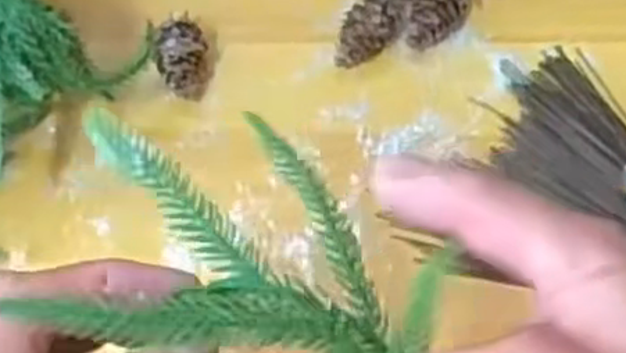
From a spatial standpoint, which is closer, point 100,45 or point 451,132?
point 451,132

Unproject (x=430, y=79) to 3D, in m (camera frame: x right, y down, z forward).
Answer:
(0.052, -0.043, 0.411)

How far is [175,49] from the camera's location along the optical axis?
1.333 feet

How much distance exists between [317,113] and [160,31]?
0.252ft

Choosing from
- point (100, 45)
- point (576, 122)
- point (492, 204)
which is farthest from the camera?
point (100, 45)

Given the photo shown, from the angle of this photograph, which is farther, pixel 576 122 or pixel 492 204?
pixel 576 122

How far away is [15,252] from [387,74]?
0.176 m

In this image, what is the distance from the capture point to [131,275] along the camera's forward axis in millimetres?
229

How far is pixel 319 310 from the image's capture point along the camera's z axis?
22.7 cm

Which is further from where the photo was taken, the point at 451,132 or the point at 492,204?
the point at 451,132

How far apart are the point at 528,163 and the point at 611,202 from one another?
0.123ft

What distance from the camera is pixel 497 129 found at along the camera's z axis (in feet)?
1.298

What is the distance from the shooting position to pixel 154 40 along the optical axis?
407mm

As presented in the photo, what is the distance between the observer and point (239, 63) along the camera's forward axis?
0.426 meters

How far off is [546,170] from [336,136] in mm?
89

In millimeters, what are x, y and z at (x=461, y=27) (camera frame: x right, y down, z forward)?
(67, -67, 418)

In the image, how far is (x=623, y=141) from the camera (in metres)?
0.379

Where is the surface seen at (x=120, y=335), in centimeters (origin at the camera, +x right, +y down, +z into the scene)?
(-4.2, 3.4, 20.7)

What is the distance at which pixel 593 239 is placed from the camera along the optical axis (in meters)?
0.185

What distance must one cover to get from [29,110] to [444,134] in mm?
181

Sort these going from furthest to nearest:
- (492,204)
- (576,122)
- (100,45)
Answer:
1. (100,45)
2. (576,122)
3. (492,204)

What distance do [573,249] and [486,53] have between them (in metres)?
0.242

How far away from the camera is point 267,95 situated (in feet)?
1.364
